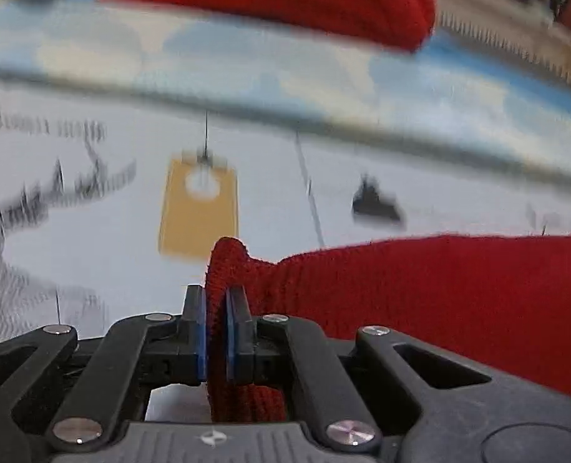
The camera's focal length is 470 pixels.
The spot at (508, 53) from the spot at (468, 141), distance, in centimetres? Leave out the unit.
81.8
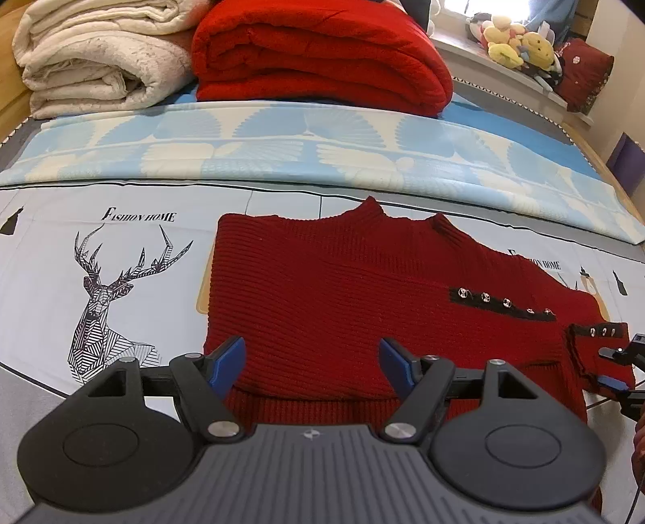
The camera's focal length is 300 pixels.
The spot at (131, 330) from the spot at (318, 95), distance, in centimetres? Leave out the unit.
57.2
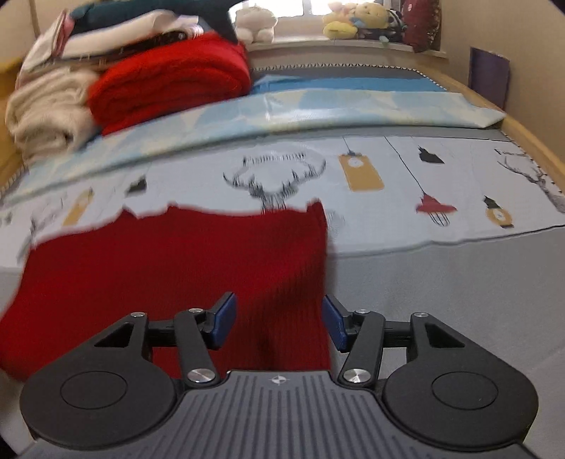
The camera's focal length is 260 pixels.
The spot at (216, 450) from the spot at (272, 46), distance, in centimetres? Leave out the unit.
132.1
